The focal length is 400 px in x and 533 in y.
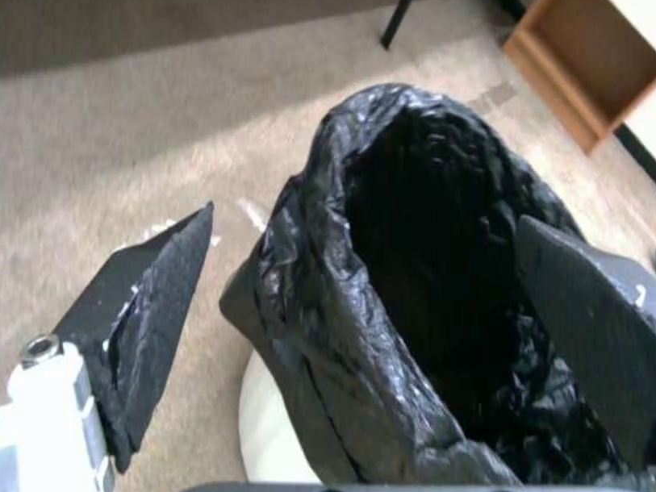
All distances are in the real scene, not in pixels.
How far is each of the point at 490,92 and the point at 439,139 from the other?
0.906m

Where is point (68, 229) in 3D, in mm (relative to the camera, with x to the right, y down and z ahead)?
(-268, -13, 408)

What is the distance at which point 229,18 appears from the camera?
0.697 metres

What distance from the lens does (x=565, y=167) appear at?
1130mm

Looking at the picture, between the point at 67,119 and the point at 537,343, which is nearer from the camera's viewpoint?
the point at 537,343

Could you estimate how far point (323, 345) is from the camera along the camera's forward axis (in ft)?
0.662

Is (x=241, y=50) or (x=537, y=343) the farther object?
(x=241, y=50)

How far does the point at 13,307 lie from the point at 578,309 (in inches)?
17.05

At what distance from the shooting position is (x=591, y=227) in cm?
102.8

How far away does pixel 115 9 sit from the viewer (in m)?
0.573

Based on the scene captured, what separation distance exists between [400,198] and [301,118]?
1.154ft

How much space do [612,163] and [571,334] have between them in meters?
1.552

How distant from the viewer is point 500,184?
1.125ft

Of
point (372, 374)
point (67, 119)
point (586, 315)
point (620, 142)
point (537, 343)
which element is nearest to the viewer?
point (586, 315)

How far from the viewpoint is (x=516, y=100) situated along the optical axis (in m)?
1.180

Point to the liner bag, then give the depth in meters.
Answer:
(334, 278), 0.185 meters

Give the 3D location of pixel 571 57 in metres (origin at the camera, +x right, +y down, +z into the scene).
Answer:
(0.928, -0.537, 1.453)

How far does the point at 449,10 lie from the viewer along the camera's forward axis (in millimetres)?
1252
